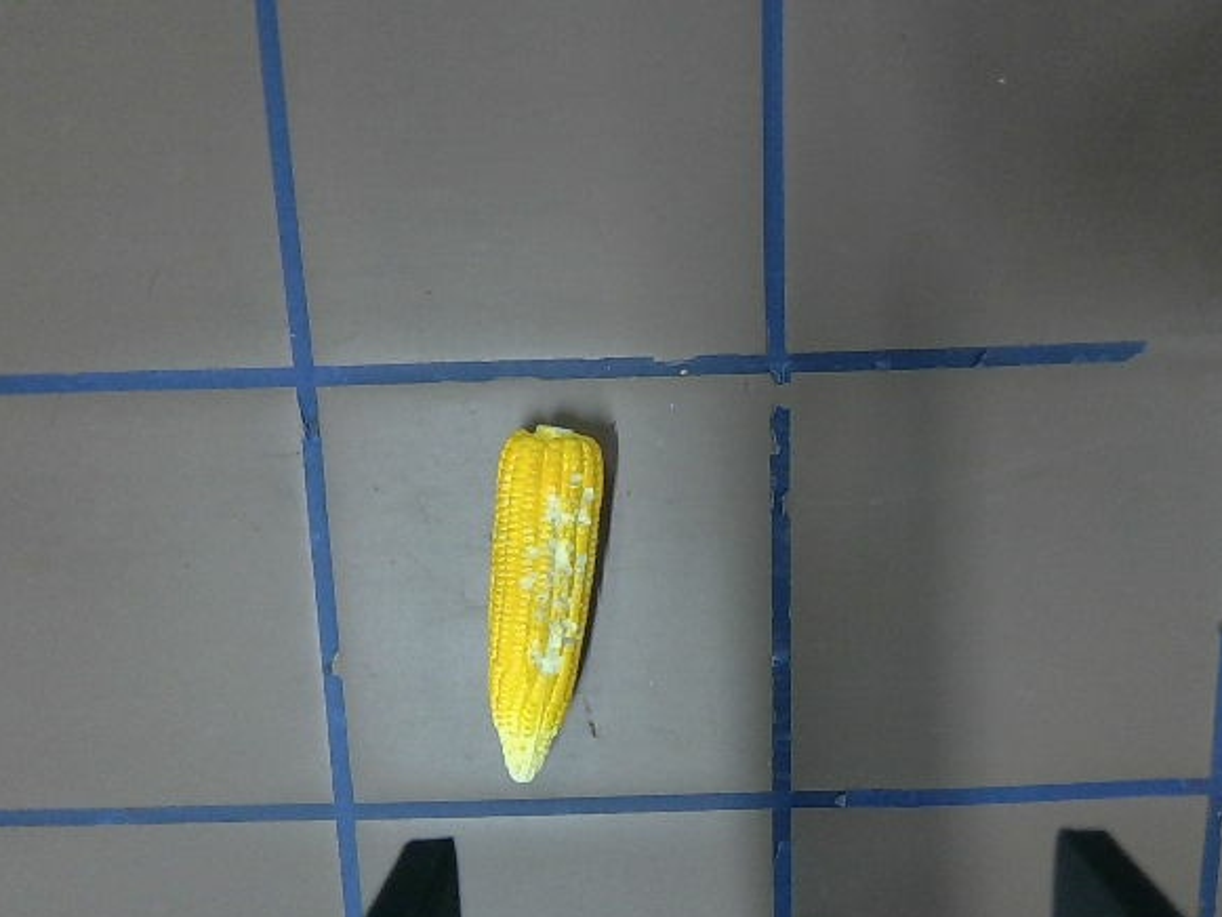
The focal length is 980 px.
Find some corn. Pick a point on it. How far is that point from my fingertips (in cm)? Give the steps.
Where the fingertips would meet: at (748, 858), depth ≈ 16.0 cm
Corn: at (547, 505), depth ≈ 46.3 cm
Forward = object depth - fingertip depth = 46.3 - 16.0 = 30.3 cm
Right of the fingertips ≈ -7.1 cm
Down from the fingertips ≈ -5.9 cm
Total distance = √(forward² + right² + down²) = √(30.3² + (-7.1)² + (-5.9)²) = 31.7 cm
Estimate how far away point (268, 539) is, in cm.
51.1
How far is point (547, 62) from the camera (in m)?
0.466
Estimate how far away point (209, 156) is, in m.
0.474
